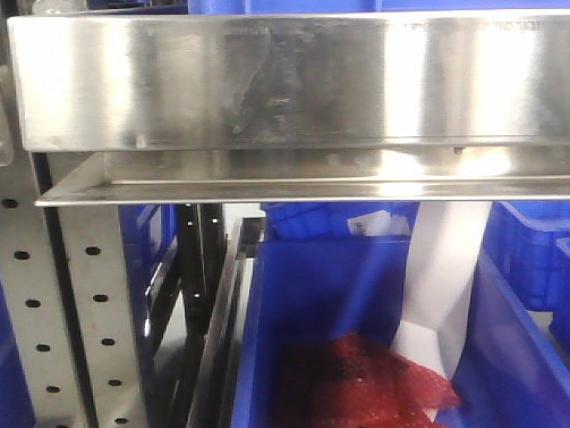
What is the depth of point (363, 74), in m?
0.284
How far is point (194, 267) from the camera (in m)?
1.286
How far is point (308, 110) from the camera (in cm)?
29.0
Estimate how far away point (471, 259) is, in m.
0.843
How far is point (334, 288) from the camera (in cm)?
91.6
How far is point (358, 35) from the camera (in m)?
0.279
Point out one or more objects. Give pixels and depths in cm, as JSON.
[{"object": "blue bin with red contents", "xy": [290, 291], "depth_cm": 92.0}]
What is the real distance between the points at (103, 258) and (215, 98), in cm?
26.0
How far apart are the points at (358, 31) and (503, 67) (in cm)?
7.6
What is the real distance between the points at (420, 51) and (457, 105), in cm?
3.4
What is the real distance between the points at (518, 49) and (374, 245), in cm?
64.8
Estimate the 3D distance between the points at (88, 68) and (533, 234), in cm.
89.6
